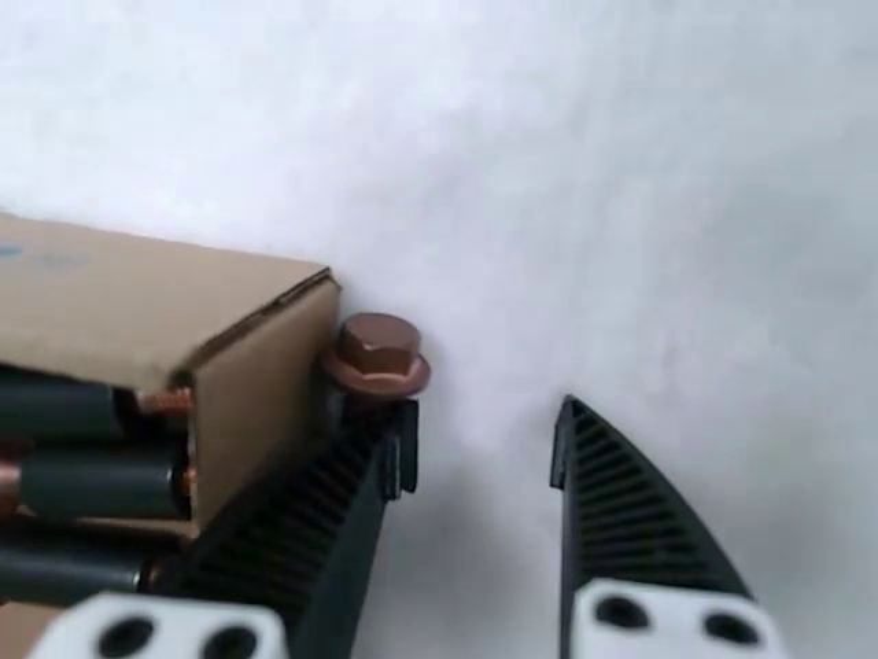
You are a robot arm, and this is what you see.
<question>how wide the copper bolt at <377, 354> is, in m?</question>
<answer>0.020 meters</answer>
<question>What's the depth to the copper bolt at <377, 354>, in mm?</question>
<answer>114 millimeters</answer>
